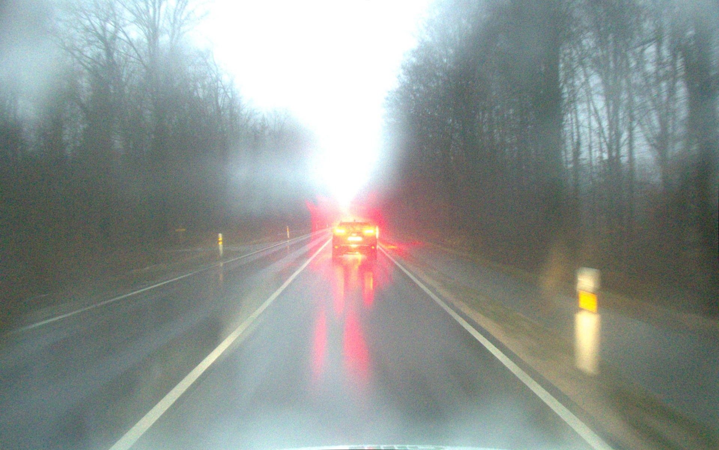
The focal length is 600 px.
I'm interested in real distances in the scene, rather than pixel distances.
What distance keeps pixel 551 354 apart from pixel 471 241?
33.4m

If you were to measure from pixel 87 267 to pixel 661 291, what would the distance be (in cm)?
2049

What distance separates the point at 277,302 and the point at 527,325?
201 inches

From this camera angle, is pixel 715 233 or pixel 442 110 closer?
pixel 715 233

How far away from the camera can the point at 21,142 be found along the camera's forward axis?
85.6 feet

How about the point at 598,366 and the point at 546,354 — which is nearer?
the point at 598,366

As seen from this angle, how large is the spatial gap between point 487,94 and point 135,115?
18.2 meters

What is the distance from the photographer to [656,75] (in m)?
15.1

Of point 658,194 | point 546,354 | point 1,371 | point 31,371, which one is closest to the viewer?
point 1,371

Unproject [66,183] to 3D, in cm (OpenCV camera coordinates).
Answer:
(-1109, -136, 2248)

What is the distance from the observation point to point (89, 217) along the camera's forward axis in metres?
30.5

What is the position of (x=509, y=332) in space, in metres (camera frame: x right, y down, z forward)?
(2.07, 1.51, 8.63)

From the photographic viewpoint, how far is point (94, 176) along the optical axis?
3024cm

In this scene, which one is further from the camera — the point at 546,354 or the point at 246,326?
the point at 246,326

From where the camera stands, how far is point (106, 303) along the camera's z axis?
11953 millimetres

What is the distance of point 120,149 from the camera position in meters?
29.7

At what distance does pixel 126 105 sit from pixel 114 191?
8.13m

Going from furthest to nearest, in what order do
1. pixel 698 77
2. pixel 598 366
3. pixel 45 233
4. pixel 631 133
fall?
pixel 631 133 → pixel 45 233 → pixel 698 77 → pixel 598 366

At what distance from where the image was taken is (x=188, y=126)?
35.3 metres

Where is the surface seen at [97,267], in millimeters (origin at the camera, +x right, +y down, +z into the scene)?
(-10687, 1734, 24137)

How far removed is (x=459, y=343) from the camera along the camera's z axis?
25.5 ft

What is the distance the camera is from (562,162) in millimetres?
23039

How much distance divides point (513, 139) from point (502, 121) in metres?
1.64
